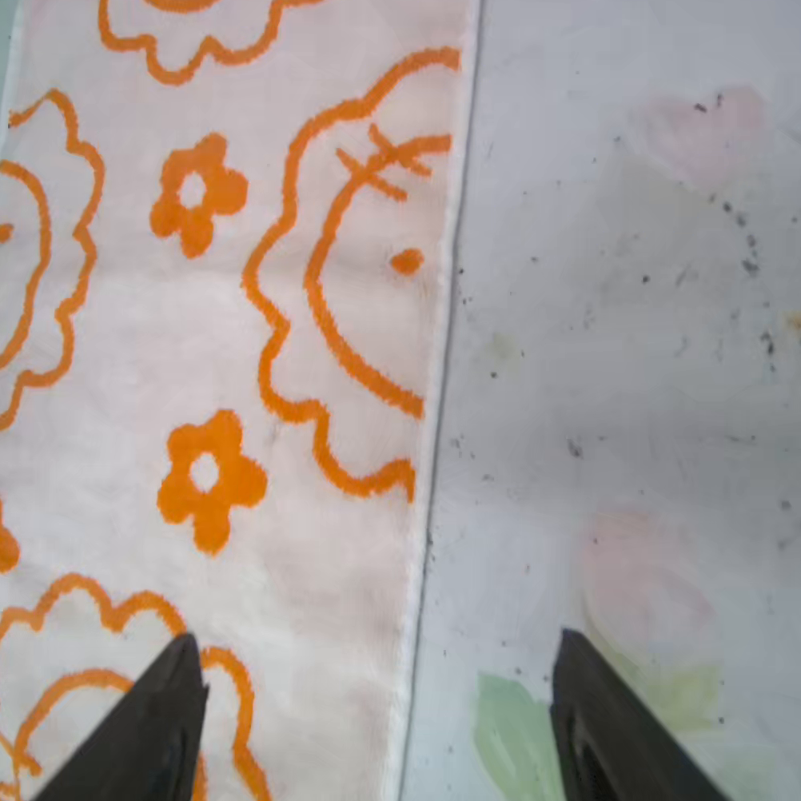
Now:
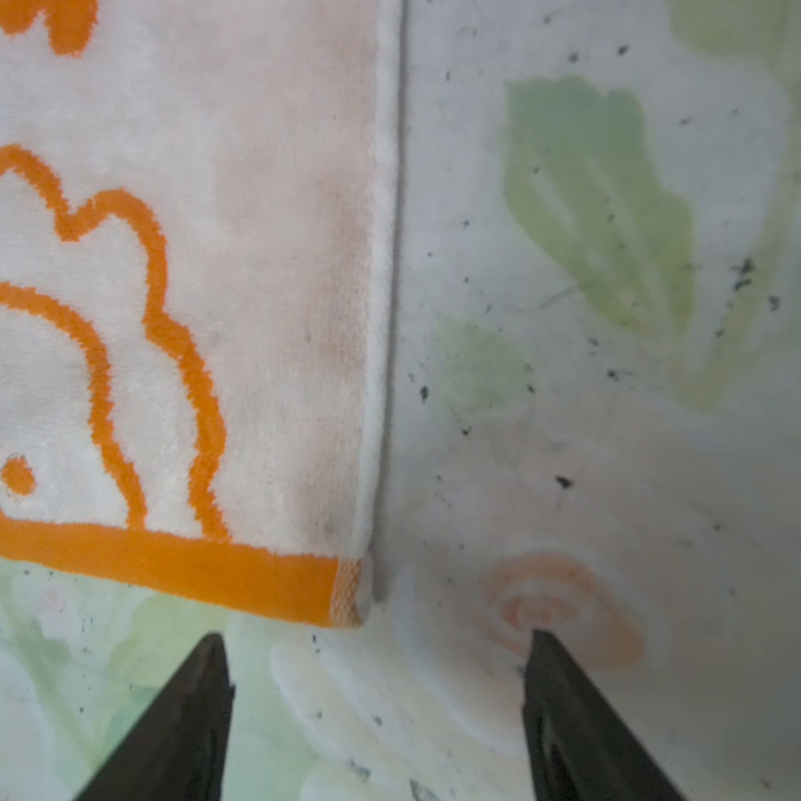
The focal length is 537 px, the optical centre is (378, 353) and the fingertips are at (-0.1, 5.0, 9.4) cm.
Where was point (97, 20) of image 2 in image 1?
[228, 538]
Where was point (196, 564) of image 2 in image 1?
out of view
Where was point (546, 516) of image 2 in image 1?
out of view
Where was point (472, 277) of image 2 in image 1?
[453, 786]
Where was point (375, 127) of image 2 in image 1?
[398, 676]
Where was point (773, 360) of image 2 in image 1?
out of view
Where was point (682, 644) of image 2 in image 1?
out of view
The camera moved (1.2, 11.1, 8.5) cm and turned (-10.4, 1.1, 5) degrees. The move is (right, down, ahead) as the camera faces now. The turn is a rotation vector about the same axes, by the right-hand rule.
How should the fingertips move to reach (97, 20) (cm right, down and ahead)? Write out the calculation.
In image 1: (228, 538)
Lens distortion: small, but non-square pixels can throw off triangulation
Estimated depth ≈ 13.3 cm
Right of the camera ≈ -6.9 cm
Down from the camera ≈ -7.7 cm
From the fingertips = (right, down, depth) - fingertips = (-6.9, -7.7, 13.3) - (-0.1, 5.0, 9.4) = (-6.8, -12.7, 3.9) cm
Would the fingertips close on that exact spot? no
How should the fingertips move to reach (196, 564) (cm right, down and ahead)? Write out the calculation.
In image 1: out of view, so can't triangulate
Estimated depth ≈ 13.7 cm
Right of the camera ≈ -4.6 cm
Down from the camera ≈ 5.0 cm
From the fingertips = (right, down, depth) - fingertips = (-4.6, 5.0, 13.7) - (-0.1, 5.0, 9.4) = (-4.5, 0.0, 4.3) cm
Would the fingertips close on that exact spot? no
